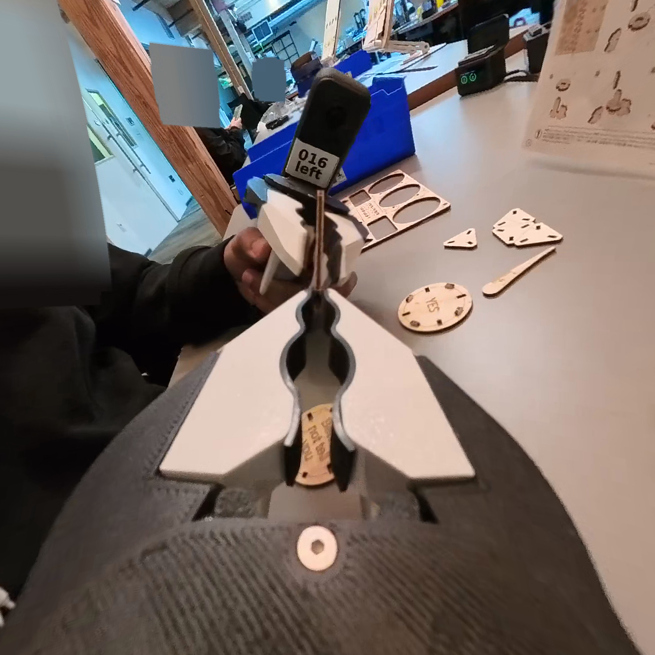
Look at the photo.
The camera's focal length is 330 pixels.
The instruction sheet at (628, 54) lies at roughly 240 mm from the camera.
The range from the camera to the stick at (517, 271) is 234 mm.
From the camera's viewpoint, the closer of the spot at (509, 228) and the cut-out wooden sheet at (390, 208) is the spot at (509, 228).
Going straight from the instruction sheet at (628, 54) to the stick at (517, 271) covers 179 mm.
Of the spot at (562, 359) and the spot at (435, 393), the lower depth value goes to the spot at (435, 393).
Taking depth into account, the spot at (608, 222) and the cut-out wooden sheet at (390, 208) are 218 mm apart.
